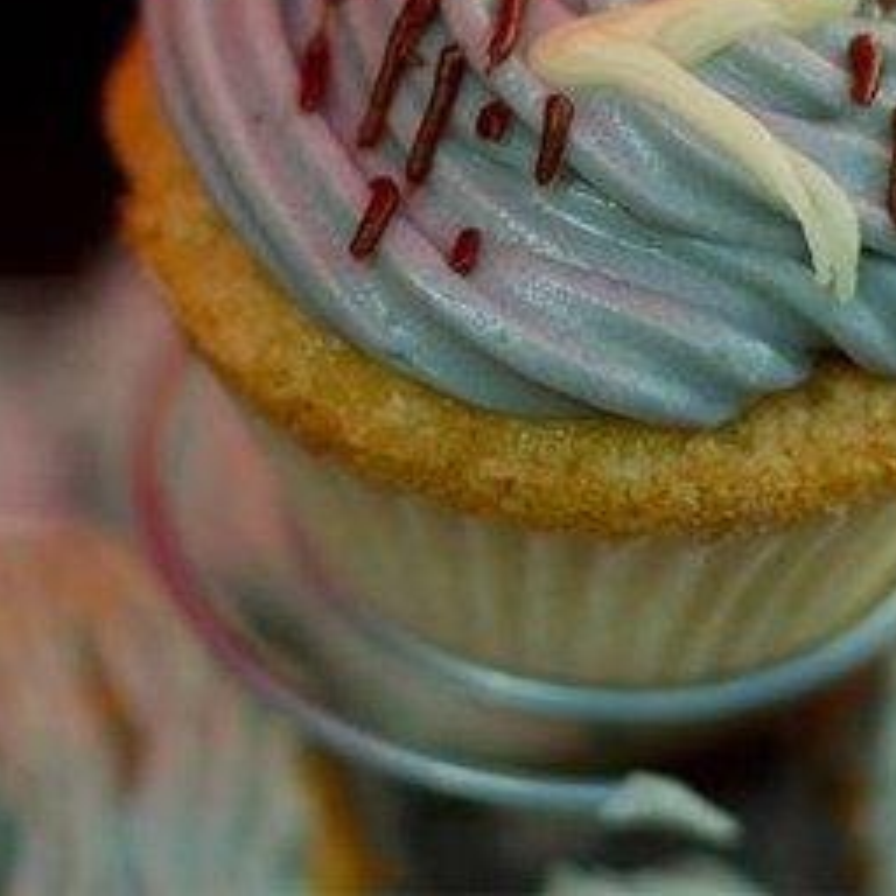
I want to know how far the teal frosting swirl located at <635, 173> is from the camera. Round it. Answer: Somewhere near 9 inches.
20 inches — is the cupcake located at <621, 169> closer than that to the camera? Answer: yes
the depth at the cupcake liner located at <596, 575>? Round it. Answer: 9 inches.
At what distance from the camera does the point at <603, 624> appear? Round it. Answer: About 10 inches.
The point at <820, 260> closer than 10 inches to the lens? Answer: yes
